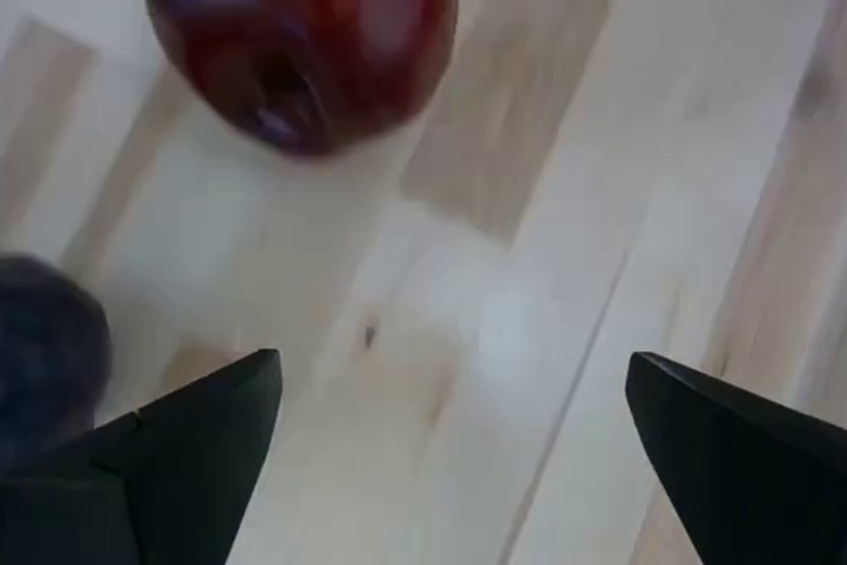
How close are the fingertips to the apple near x=298, y=63, distance-wise in centimeters? Answer in a sentence.
Answer:
The apple near x=298, y=63 is 7.9 centimetres away.
